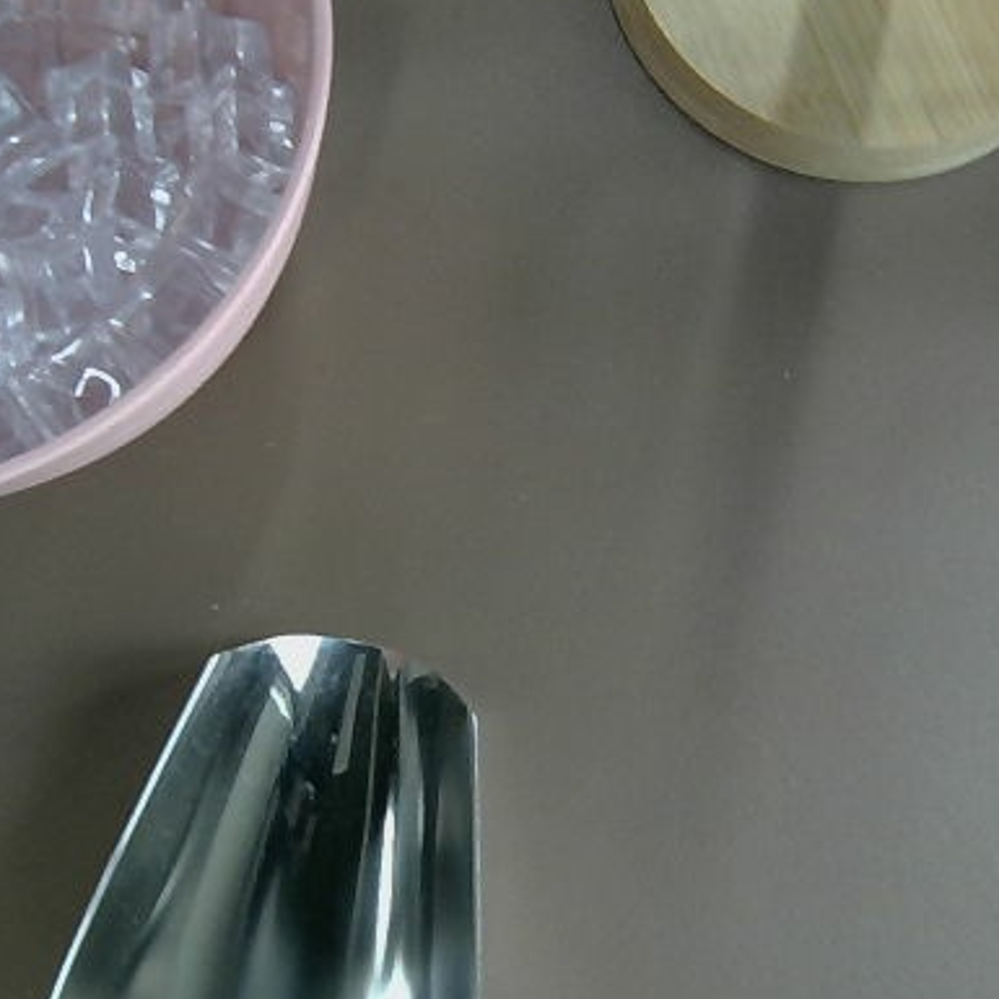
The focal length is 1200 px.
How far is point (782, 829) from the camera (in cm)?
31.9
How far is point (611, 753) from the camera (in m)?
0.321
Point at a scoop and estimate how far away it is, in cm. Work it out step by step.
Pixel: (281, 922)
Edges: (99, 883), (478, 883)
Apparent span = 478 - 99 = 379 px
Real span ≈ 9.2 cm
Depth = focal length × real span / apparent span = 1200 × 9.2 / 379 = 29.1 cm
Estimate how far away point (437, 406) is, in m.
0.336
